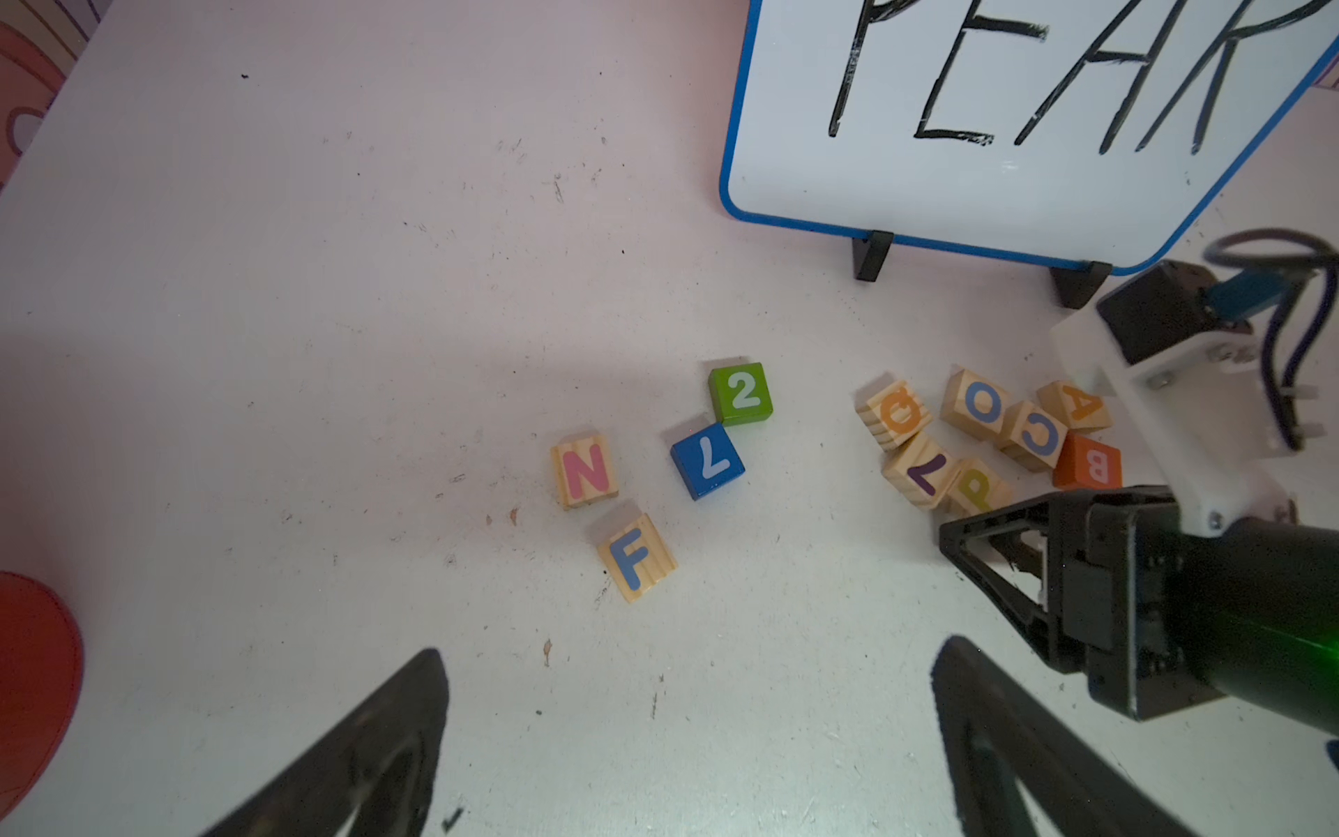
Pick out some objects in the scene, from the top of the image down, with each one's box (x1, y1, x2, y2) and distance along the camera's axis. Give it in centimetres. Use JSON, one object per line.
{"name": "whiteboard", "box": [720, 0, 1339, 273], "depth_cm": 26.2}
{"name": "green number block", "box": [709, 363, 773, 425], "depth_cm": 26.0}
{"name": "wooden letter block", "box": [941, 369, 1009, 440], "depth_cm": 27.7}
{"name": "wooden letter block", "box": [857, 380, 933, 451], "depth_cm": 27.1}
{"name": "wooden letter block", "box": [1036, 381, 1113, 433], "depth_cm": 28.5}
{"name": "wooden letter block", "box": [995, 401, 1068, 472], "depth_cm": 27.5}
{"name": "blue letter block", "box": [671, 423, 745, 500], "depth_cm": 24.6}
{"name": "wooden letter block", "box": [883, 432, 958, 510], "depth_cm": 26.2}
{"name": "wooden letter block", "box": [1052, 433, 1123, 490], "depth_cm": 27.2}
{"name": "wooden letter block", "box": [551, 435, 619, 509], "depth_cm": 23.7}
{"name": "wooden letter block", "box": [944, 459, 1014, 516], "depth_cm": 26.3}
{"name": "wooden letter block", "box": [599, 514, 677, 603], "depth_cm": 22.7}

